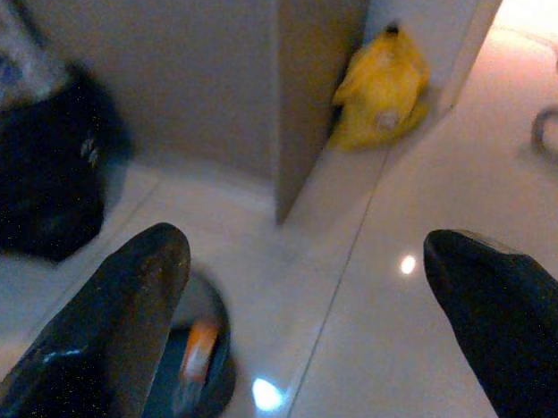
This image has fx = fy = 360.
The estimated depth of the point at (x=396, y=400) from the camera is 25.7 inches.
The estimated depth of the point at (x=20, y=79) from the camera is 28.3 inches.
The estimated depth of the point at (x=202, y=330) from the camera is 26.9 inches.
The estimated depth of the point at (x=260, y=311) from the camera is 29.9 inches.
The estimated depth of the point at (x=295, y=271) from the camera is 32.3 inches.
